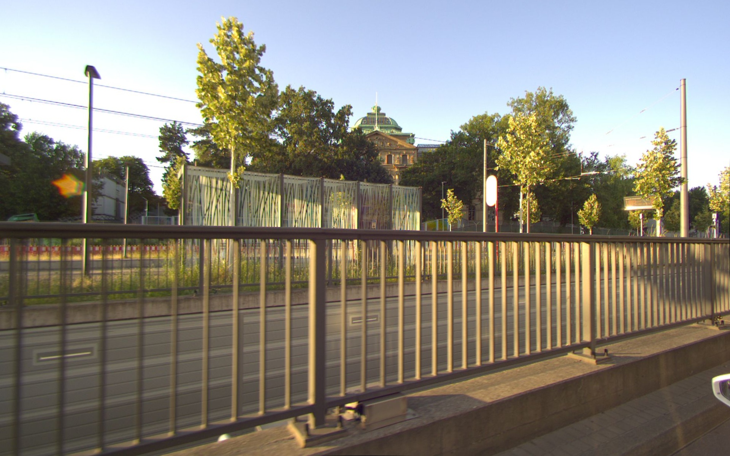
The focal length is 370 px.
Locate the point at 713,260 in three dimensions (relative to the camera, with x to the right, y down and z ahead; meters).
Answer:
(4.19, 0.35, 4.53)

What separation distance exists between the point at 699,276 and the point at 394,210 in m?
8.54

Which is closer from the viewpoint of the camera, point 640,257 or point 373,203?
point 640,257

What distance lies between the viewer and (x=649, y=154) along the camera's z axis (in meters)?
17.9

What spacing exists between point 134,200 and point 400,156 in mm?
54008

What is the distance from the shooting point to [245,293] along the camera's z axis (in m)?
6.75

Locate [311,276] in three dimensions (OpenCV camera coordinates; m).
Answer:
(-1.15, 0.90, 7.63)

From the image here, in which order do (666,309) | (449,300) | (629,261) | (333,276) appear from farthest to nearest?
(449,300)
(333,276)
(666,309)
(629,261)

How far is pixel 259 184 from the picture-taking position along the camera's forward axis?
9996 millimetres

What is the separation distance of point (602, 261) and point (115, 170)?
85558 millimetres

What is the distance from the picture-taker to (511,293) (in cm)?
1035

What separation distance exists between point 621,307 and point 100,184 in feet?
206

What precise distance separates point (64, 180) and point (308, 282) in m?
56.4

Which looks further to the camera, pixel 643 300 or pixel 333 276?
pixel 333 276

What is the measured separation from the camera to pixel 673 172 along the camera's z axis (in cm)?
1799

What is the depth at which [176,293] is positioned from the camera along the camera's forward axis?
6.32 metres

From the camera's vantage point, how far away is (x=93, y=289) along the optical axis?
581 centimetres

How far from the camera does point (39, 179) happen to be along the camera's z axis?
4492cm

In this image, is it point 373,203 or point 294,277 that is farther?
point 373,203

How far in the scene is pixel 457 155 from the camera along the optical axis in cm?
5564

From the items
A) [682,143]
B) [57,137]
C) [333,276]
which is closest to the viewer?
[333,276]

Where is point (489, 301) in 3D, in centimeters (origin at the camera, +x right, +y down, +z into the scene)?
(324, 181, 999)

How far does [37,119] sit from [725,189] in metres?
35.2
